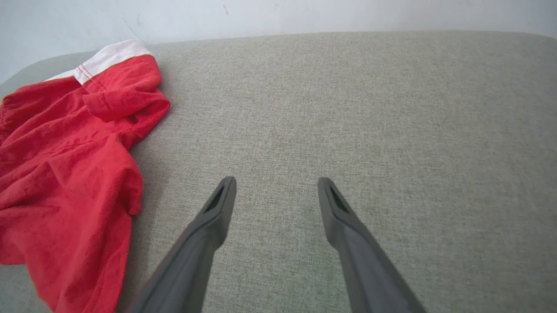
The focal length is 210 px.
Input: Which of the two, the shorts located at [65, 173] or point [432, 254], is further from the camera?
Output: the shorts located at [65, 173]
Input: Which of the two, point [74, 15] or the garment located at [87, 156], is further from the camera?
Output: point [74, 15]
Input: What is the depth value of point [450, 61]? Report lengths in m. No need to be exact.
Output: around 0.24 meters
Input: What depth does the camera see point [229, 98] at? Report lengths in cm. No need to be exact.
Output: around 24 centimeters
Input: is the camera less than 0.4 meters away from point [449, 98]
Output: yes
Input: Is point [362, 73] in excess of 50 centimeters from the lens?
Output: no
